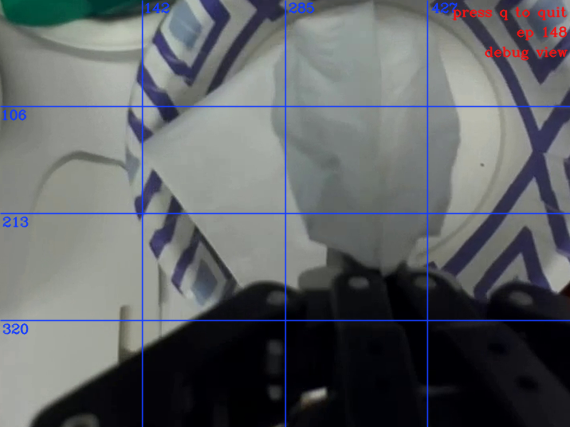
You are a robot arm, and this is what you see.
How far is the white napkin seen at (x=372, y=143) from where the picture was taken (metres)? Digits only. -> 0.143
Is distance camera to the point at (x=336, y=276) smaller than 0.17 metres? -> Yes.
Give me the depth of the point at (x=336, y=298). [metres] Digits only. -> 0.123
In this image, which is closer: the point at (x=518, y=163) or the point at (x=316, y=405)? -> point at (x=316, y=405)
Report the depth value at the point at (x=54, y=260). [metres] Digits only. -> 0.244
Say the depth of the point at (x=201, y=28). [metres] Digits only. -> 0.171
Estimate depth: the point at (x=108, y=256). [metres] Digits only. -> 0.239
